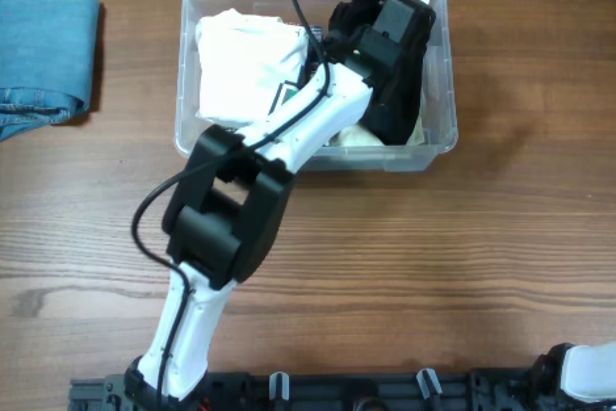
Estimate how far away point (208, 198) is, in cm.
55.1
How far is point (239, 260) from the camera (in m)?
0.532
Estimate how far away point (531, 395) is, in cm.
73.5
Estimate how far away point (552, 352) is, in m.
0.733
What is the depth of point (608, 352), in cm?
59.4
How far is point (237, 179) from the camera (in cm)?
56.5
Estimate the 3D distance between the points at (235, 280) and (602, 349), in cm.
37.8
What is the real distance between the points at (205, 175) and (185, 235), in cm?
6.3
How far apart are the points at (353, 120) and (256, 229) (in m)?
0.200
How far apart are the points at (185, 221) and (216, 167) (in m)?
0.062
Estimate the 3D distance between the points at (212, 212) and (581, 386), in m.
0.428
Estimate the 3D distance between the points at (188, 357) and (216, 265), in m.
0.151
